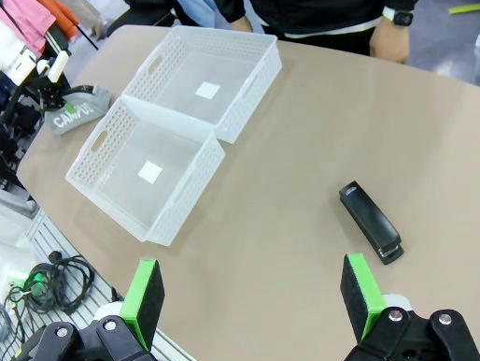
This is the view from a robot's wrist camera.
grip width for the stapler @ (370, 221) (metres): 0.03
